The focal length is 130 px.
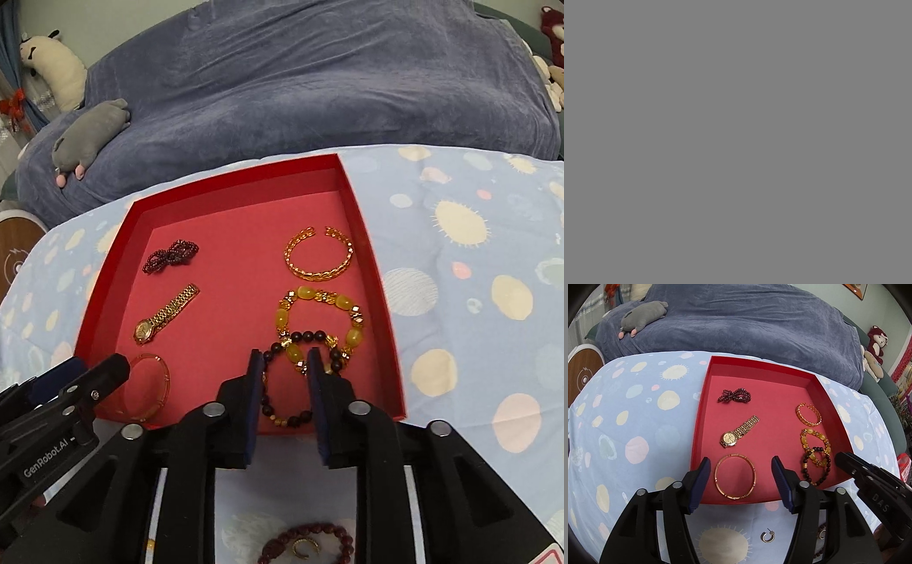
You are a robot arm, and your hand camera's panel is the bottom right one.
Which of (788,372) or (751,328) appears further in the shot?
(751,328)

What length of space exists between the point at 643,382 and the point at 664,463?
0.205 metres

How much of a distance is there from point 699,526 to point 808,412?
0.281m

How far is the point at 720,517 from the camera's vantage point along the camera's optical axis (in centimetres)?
13.2

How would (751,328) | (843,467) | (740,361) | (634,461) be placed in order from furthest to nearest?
(751,328)
(740,361)
(634,461)
(843,467)

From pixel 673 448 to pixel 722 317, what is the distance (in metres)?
0.959

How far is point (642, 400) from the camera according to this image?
8.09 inches

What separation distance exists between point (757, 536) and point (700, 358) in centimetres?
38.9

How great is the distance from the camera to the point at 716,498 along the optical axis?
5.69 inches

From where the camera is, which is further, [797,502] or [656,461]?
[656,461]

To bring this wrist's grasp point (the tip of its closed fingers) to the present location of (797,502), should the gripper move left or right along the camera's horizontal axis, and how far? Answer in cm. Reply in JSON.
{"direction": "right", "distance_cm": 3.4}

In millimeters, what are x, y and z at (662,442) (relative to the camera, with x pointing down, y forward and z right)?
(28, 171, -115)

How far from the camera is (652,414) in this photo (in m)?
0.194

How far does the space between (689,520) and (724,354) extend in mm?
376

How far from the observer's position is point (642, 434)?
0.171 metres

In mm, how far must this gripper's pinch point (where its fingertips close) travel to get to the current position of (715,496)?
66

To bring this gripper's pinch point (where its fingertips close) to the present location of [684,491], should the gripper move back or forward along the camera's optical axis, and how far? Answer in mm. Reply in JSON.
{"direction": "back", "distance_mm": 64}

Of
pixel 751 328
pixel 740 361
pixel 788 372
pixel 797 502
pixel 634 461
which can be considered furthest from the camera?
pixel 751 328

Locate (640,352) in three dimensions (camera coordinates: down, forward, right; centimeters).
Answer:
(-46.1, 57.6, -64.2)

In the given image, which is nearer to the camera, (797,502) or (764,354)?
(797,502)

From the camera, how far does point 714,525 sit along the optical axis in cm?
12.4

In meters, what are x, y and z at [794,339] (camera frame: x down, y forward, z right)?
(-0.573, 0.705, 0.369)

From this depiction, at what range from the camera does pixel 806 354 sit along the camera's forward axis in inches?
27.13

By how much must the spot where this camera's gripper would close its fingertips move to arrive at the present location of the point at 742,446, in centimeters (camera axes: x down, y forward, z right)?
(-0.2, 6.0, 0.4)

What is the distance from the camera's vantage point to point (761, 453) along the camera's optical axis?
0.621 feet

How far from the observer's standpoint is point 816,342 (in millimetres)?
769

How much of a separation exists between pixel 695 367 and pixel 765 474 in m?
0.273
